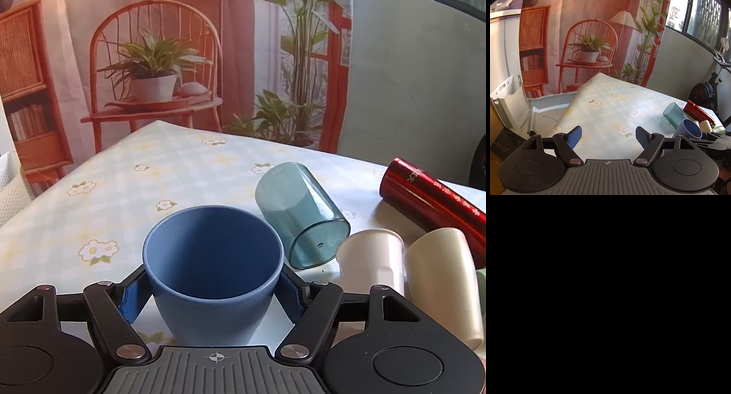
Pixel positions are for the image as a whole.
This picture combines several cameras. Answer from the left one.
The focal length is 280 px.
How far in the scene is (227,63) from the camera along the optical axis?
0.796m

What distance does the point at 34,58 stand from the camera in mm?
563

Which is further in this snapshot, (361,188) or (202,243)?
(361,188)

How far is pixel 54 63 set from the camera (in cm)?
60.2

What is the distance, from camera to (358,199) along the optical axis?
13.77 inches

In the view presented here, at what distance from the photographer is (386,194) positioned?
0.329 metres

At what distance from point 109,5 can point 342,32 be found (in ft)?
2.497

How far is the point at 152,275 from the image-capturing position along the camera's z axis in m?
0.097

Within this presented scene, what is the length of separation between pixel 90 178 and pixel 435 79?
1390 millimetres

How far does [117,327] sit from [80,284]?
7.97 inches

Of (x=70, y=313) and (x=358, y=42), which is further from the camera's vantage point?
(x=358, y=42)

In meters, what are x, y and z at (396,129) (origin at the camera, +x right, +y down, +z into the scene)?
(0.751, -0.332, 1.180)

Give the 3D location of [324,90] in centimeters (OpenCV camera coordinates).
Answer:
(30.2, -38.4, 92.7)

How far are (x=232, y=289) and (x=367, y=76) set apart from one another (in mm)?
1260

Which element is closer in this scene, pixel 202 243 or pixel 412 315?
pixel 412 315

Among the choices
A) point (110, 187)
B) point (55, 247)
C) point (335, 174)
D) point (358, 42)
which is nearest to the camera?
point (55, 247)

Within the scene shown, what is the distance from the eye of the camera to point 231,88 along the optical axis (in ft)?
2.780

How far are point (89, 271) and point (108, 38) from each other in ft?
2.303

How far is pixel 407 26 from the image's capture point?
904mm

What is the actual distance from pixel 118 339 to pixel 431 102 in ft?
4.754

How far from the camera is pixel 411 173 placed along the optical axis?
299mm

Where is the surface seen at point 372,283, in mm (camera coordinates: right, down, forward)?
(95, 61, 179)

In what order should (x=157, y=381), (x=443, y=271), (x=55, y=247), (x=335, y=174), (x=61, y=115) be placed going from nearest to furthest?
(x=157, y=381), (x=443, y=271), (x=55, y=247), (x=335, y=174), (x=61, y=115)
